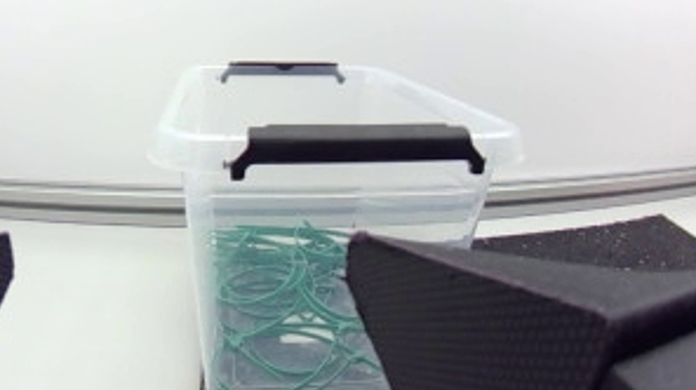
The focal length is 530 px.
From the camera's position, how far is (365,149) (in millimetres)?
235

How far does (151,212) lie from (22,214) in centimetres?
15.9

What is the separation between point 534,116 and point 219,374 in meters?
0.569

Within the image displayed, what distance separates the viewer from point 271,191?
0.797ft

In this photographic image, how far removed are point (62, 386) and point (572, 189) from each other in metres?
0.655

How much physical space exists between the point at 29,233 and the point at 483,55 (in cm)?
58.8

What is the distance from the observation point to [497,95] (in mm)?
683

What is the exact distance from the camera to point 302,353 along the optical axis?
300 millimetres

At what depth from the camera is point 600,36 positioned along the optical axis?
0.699m

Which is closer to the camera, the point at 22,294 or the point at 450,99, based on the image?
the point at 450,99

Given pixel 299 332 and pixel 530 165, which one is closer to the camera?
pixel 299 332

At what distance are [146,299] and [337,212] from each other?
0.833 feet

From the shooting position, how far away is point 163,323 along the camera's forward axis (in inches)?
15.97

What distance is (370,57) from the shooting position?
624 millimetres

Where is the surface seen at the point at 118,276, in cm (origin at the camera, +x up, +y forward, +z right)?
(-8.1, 46.3, -20.8)

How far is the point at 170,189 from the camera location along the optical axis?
599 mm

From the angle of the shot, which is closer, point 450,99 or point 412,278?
point 412,278

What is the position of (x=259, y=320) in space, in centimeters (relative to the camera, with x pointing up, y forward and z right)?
(-6.8, 28.2, -4.5)

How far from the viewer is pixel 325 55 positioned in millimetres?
610

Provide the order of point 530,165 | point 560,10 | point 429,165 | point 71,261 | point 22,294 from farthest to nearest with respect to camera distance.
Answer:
1. point 530,165
2. point 560,10
3. point 71,261
4. point 22,294
5. point 429,165

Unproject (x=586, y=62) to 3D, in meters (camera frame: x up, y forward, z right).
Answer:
(0.168, 0.705, 0.356)

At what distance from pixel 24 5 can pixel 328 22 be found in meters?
0.361

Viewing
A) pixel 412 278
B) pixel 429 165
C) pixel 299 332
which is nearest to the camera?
pixel 412 278
